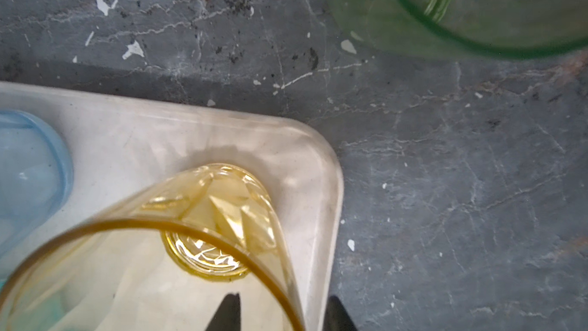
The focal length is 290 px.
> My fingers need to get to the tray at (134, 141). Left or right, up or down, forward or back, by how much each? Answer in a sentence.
In the end effector's own frame, reaching the tray takes a move of 8.1 cm left, 2.0 cm up and 7.6 cm forward.
